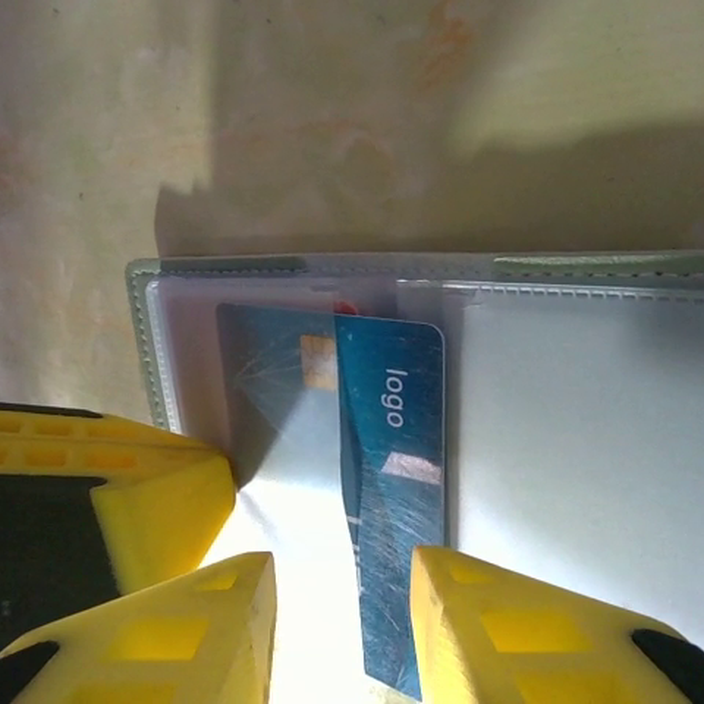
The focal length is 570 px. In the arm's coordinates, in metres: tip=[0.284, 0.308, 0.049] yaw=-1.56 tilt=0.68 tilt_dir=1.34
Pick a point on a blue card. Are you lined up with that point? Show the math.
Blue card: pixel (376, 367)
Spot straight below the gripper: (419, 510)
Gap right in the picture ≈ -0.008 m
Gap up in the picture ≈ 0.029 m
Picture right, in the arm's axes = (cos(yaw), sin(yaw)) = (cos(-1.56), sin(-1.56)) = (0.011, -1.000)
Picture up, in the arm's axes = (-sin(yaw), cos(yaw)) = (1.000, 0.011)
Move = gap right × picture right + gap up × picture up = -0.008 × (0.011, -1.000) + 0.029 × (1.000, 0.011) = (0.029, 0.008) m
Target = tip + move = (0.284, 0.308) + (0.029, 0.008) = (0.313, 0.316) m
Length of the move = √(0.029² + 0.008²) = 0.030 m
Lined up (within 0.02 m)? 0.030 ≥ 0.02, so no
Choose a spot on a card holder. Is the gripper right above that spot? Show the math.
Card holder: pixel (624, 395)
Spot straight below the gripper: (419, 510)
Gap right in the picture ≈ 0.033 m
Gap up in the picture ≈ 0.031 m
Picture right, in the arm's axes = (cos(yaw), sin(yaw)) = (cos(-1.56), sin(-1.56)) = (0.011, -1.000)
Picture up, in the arm's axes = (-sin(yaw), cos(yaw)) = (1.000, 0.011)
Move = gap right × picture right + gap up × picture up = 0.033 × (0.011, -1.000) + 0.031 × (1.000, 0.011) = (0.031, -0.033) m
Target = tip + move = (0.284, 0.308) + (0.031, -0.033) = (0.315, 0.275) m
Length of the move = √(0.031² + (-0.033)²) = 0.045 m
Lined up (within 0.02 m)? 0.045 ≥ 0.02, so no
